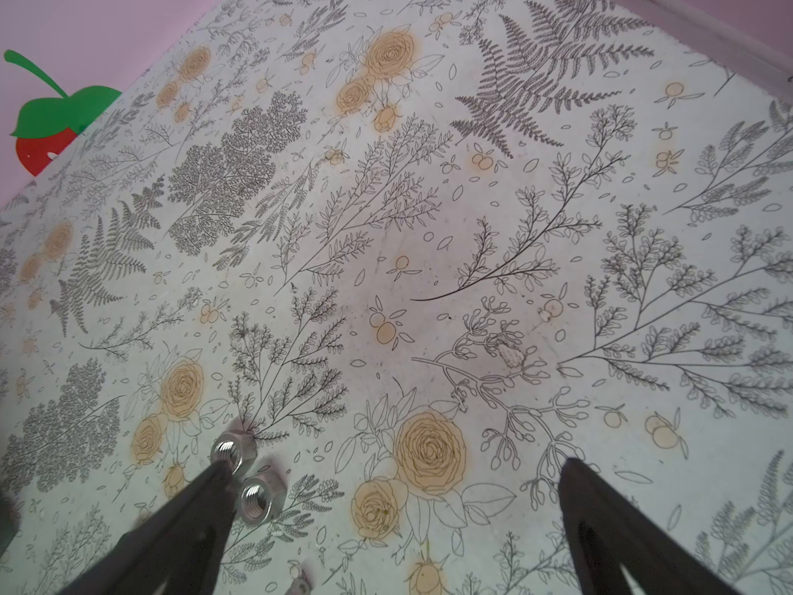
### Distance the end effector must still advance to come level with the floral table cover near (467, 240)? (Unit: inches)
Estimated 5.2 in.

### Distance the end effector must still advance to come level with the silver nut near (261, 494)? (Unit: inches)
Estimated 2.6 in.

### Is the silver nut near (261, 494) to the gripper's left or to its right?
From what I can see, left.

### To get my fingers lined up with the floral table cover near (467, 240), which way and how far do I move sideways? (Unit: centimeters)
Estimate: 4.1 cm right.

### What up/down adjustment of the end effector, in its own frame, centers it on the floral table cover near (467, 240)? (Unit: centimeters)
It's 2.3 cm up.

